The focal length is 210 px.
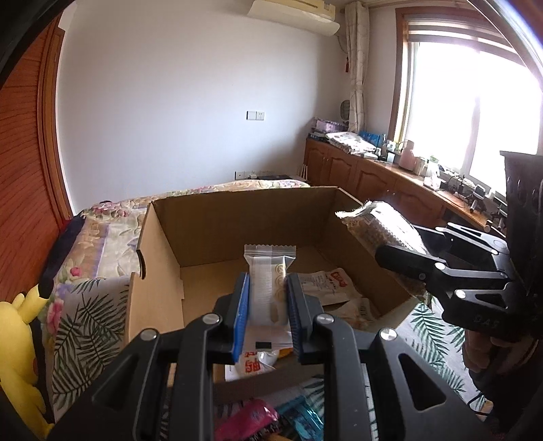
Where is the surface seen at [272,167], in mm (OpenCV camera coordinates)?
(26, -604, 2115)

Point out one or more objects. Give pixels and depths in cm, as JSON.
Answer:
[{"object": "cardboard box", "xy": [163, 237], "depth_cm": 26.2}, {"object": "white packet", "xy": [269, 277], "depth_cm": 11.5}]

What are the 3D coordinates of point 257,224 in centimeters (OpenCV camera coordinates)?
(-2.0, -0.1, 32.7)

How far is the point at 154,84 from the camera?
1226 mm

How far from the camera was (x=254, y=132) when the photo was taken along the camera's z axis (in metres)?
1.834

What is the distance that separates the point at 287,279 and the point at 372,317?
0.223 metres

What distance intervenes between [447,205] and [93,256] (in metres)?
1.722

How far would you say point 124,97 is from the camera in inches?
45.51

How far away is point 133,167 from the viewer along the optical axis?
1523 mm

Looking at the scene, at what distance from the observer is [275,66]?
153.6cm

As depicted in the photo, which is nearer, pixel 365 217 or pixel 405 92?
pixel 365 217

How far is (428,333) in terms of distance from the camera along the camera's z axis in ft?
0.739

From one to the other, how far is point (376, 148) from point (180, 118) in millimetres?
1703

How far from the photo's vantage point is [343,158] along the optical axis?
5.381 feet

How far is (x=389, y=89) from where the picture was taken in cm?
135.5

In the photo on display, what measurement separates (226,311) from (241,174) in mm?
2028

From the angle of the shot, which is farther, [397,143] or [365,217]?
[397,143]

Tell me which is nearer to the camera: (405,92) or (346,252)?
(346,252)
